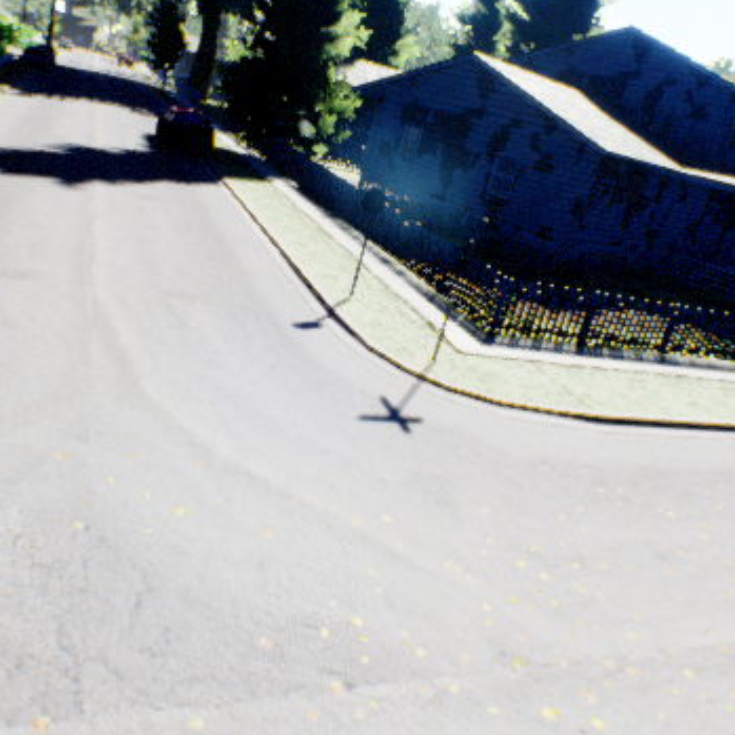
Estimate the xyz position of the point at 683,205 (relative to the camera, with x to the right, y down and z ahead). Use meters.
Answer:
(13.61, -7.13, 28.72)

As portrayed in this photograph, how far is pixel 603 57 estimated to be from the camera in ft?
101

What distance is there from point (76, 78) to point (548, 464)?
5469 cm

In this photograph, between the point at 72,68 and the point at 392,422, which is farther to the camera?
the point at 72,68

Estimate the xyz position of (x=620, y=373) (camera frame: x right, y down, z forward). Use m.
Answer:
(5.13, 0.03, 14.02)

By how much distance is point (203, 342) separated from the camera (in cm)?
1026

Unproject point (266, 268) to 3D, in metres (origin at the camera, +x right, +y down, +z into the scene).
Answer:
(-2.29, -2.29, 14.93)

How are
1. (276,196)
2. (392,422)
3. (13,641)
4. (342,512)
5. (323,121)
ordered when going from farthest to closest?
1. (323,121)
2. (276,196)
3. (392,422)
4. (342,512)
5. (13,641)

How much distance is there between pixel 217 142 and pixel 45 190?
1921cm

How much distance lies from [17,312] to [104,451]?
3733mm

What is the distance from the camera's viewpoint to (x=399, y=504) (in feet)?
25.2

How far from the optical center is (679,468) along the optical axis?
35.0ft

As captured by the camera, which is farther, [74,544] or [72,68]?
[72,68]

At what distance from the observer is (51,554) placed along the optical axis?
5672 millimetres

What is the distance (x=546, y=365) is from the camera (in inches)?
523

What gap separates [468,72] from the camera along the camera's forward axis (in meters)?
24.6

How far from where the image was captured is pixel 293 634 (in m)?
5.63

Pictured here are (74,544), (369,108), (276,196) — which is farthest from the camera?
(369,108)

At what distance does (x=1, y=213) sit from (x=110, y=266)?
3.38 metres

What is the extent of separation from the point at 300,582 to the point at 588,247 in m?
21.6

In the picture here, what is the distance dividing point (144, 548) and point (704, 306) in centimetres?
2380

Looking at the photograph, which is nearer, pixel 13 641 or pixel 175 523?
pixel 13 641

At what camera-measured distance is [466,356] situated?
1252 cm
